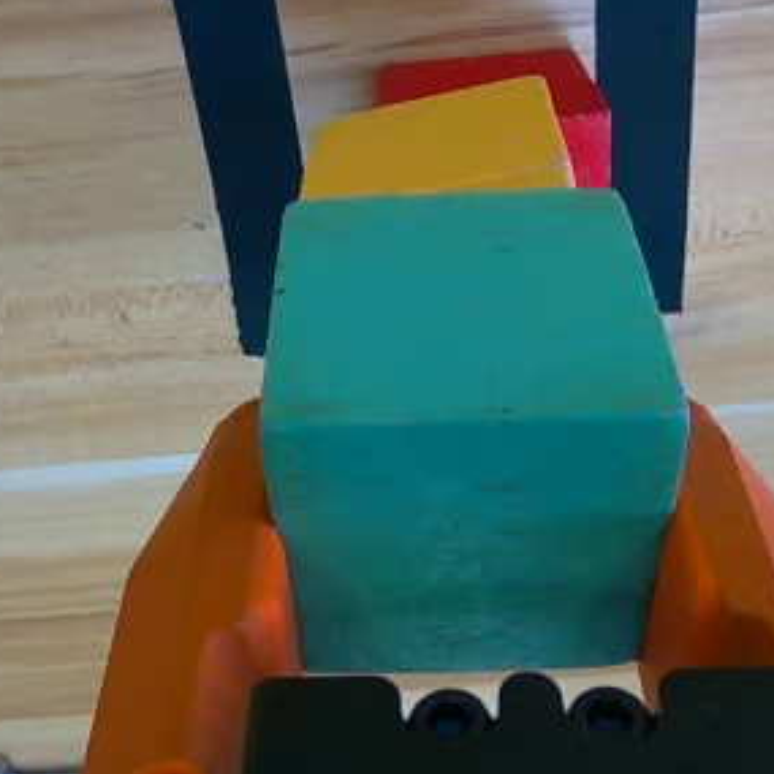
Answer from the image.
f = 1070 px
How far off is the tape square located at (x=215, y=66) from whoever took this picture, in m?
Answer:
It's about 0.216 m away.
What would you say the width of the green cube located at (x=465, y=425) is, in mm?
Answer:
Roughly 40 mm.
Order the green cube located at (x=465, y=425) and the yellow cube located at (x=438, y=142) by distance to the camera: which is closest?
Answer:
The green cube.
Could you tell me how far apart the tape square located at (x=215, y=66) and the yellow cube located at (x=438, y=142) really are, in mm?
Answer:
It comes to 71 mm.
